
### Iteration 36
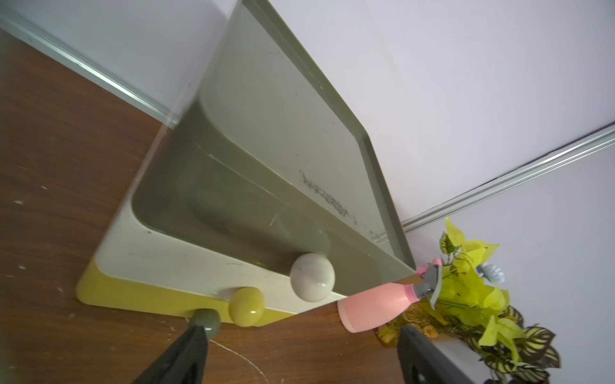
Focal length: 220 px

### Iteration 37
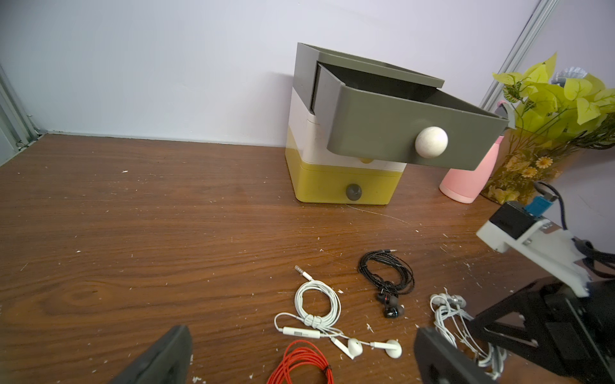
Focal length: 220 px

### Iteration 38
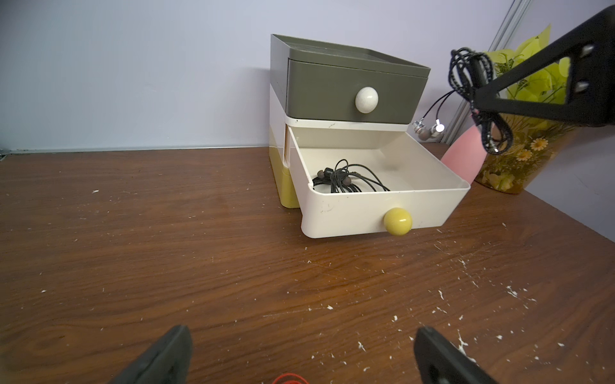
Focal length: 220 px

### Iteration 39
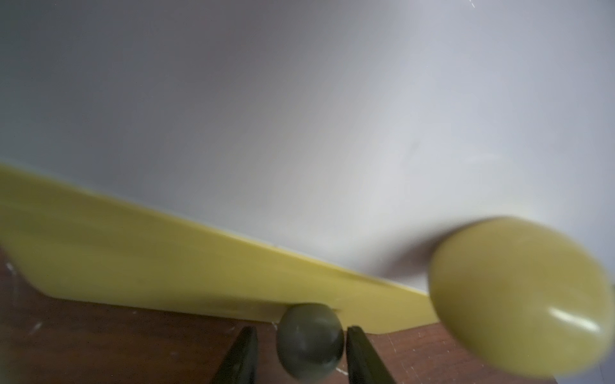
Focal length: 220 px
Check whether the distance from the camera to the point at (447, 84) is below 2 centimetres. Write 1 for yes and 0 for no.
0

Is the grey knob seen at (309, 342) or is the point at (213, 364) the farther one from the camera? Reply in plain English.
Between the grey knob seen at (309, 342) and the point at (213, 364), the one lying at greater depth is the point at (213, 364).

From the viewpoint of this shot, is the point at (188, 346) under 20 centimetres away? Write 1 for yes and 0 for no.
1

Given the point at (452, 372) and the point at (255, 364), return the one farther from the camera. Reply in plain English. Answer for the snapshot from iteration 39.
Comparing how far the point at (452, 372) and the point at (255, 364) are from the camera, the farther is the point at (452, 372).

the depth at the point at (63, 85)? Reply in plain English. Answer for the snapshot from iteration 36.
From where the picture was taken, the point at (63, 85) is about 24.5 centimetres away.

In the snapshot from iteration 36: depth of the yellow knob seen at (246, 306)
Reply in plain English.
Looking through the camera, the yellow knob seen at (246, 306) is about 16.5 centimetres away.

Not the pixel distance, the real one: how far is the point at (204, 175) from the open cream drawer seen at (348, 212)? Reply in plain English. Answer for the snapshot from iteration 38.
From the point at (204, 175) to the open cream drawer seen at (348, 212) it is 32.3 centimetres.

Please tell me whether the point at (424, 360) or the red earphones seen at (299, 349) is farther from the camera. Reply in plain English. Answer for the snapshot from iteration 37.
Given the point at (424, 360) and the red earphones seen at (299, 349), the farther one from the lens is the red earphones seen at (299, 349).

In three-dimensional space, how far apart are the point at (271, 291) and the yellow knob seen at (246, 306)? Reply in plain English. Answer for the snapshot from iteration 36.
Between the point at (271, 291) and the yellow knob seen at (246, 306), the distance is 2.4 centimetres.

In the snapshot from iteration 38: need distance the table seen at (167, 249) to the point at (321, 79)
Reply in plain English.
The point at (321, 79) lies at a distance from the table seen at (167, 249) of about 28.7 centimetres.

